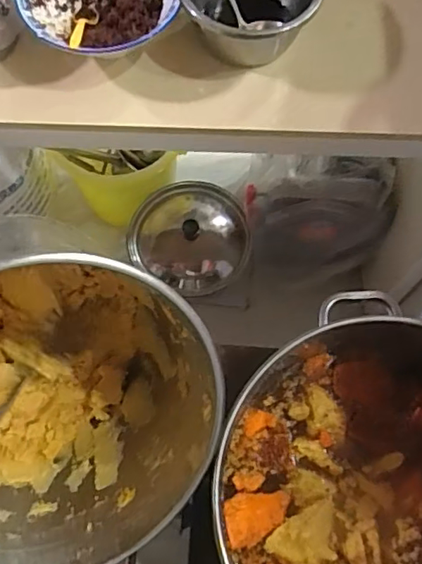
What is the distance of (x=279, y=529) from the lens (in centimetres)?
60.7

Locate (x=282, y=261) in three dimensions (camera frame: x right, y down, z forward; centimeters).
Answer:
(17.1, -4.8, 132.4)

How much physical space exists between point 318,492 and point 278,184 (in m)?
0.638

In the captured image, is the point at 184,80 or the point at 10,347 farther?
the point at 184,80

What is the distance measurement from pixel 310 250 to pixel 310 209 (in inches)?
6.68

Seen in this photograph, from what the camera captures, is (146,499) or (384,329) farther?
(384,329)

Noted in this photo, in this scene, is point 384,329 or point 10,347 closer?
point 10,347

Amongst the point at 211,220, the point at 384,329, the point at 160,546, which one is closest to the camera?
the point at 384,329

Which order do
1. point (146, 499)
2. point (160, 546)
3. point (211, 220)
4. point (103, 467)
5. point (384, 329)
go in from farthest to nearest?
1. point (211, 220)
2. point (160, 546)
3. point (384, 329)
4. point (103, 467)
5. point (146, 499)

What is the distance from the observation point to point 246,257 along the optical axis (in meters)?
1.253

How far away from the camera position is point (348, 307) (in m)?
0.651

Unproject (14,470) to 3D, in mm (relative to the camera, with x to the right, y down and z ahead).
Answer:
(-226, 217, 635)

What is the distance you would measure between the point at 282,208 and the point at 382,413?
1.843 ft

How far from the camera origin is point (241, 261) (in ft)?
4.117

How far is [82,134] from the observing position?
27.40 inches

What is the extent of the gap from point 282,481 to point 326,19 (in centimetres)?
62.8

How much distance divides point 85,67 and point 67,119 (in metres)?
0.081

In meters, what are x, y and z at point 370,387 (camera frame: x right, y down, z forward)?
(0.197, 0.131, 0.679)

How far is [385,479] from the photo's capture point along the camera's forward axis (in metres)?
0.636

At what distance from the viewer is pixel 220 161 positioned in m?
1.538

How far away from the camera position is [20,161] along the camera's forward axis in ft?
3.631

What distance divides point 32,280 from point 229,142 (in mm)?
296

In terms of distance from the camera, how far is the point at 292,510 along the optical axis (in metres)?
0.622
